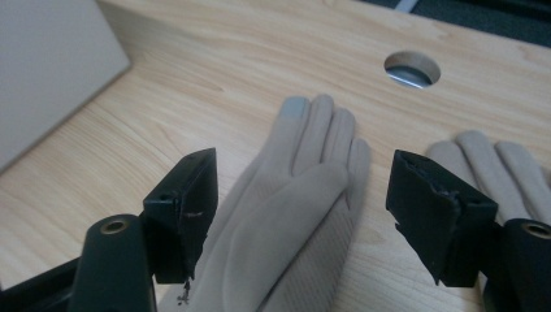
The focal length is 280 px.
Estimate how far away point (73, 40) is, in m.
0.22
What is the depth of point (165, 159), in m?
0.21
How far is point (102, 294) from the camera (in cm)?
4.9
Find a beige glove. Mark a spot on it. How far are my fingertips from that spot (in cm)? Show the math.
Where the fingertips would meet: pixel (297, 172), depth ≈ 11.2 cm
Beige glove: pixel (270, 263), depth ≈ 16.2 cm
Forward = object depth - fingertip depth = 16.2 - 11.2 = 5.0 cm
Right of the fingertips ≈ -1.1 cm
Down from the fingertips ≈ 5.5 cm
Straight-line distance = √(forward² + right² + down²) = √(5.0² + (-1.1)² + 5.5²) = 7.5 cm
